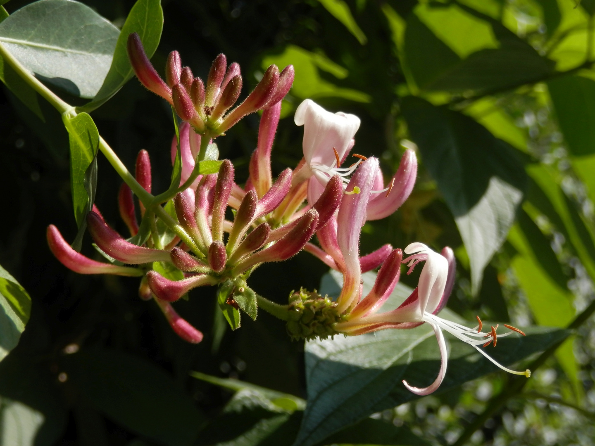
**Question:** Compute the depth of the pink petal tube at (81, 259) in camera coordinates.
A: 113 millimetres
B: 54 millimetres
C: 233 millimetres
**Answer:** C

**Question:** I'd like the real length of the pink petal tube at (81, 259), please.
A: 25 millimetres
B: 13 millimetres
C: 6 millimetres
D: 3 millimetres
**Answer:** A

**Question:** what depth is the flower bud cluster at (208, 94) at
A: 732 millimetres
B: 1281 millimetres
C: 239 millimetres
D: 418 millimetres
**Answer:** C

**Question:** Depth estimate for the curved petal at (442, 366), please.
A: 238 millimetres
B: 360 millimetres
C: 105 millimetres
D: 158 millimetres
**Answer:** A

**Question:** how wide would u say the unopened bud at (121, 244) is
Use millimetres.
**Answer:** 5 millimetres

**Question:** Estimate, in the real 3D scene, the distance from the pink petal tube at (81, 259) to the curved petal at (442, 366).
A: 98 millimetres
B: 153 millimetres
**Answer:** A

